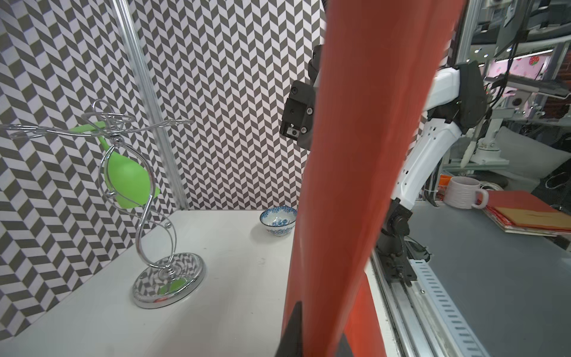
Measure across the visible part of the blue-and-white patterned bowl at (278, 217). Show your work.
True size ≈ 9.9 cm
Edge pixels: (278, 206), (278, 236)
Apparent size = 236 - 206 = 30 px
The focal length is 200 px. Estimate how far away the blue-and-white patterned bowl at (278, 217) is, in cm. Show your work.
Distance from the camera = focal length * true size / apparent size = 200 * 9.9 / 30 = 66.0 cm
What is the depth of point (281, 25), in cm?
59.2
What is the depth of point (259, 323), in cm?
37.4
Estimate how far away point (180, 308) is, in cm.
40.7
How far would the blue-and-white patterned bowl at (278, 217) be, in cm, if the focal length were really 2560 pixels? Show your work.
Distance from the camera = focal length * true size / apparent size = 2560 * 9.9 / 30 = 844.8 cm
